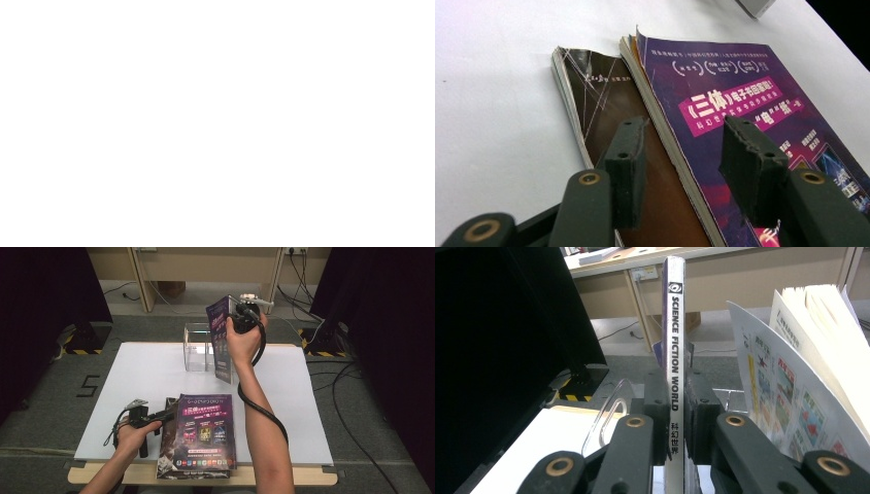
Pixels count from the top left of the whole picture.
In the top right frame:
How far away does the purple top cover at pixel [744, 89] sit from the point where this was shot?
208 millimeters, roughly.
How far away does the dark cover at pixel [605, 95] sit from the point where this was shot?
154 millimeters, roughly.
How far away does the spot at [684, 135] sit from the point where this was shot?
150 millimeters, roughly.
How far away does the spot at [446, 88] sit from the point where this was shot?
125 millimeters, roughly.
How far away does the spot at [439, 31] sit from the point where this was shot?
139 millimeters, roughly.
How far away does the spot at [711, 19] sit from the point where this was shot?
282 millimeters, roughly.
